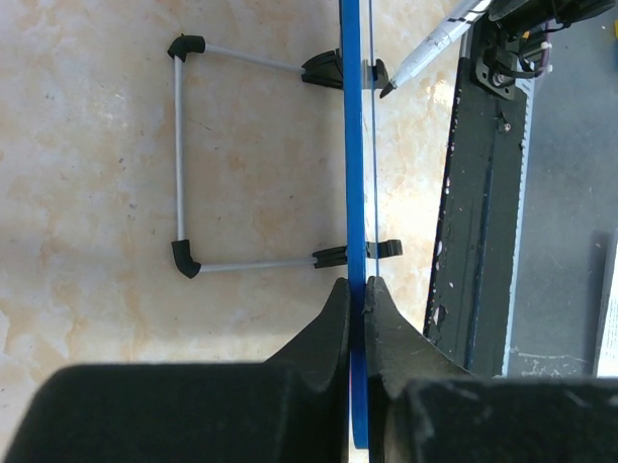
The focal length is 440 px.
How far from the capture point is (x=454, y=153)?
43.3 cm

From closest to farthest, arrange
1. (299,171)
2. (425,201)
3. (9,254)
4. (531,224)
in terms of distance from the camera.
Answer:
(9,254) → (299,171) → (425,201) → (531,224)

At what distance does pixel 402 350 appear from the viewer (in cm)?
8.6

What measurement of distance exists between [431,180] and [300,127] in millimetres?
148

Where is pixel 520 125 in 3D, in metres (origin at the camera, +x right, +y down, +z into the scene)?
(0.251, -0.126, 0.491)

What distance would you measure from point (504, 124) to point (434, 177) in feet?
0.44

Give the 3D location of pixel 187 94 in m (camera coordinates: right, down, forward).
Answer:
(-0.080, -0.092, 0.302)

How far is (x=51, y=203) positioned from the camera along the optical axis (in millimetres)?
261

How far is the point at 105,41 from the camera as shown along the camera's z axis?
0.28 metres

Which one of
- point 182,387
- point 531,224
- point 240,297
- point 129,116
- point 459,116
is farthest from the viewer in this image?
point 531,224

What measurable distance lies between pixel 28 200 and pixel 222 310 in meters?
0.13

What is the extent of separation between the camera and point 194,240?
29.9 cm

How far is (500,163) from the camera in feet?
1.53

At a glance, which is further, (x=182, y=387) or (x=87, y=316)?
(x=87, y=316)

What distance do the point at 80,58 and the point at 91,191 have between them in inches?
3.10

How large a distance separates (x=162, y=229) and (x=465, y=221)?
0.29 metres

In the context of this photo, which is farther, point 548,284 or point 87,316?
point 548,284

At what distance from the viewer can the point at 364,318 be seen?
0.344ft

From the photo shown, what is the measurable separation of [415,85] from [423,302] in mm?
209

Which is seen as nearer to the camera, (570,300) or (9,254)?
(9,254)

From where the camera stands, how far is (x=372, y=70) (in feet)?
1.17

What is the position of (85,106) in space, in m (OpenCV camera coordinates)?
(-0.130, -0.073, 0.272)

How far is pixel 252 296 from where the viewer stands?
317mm
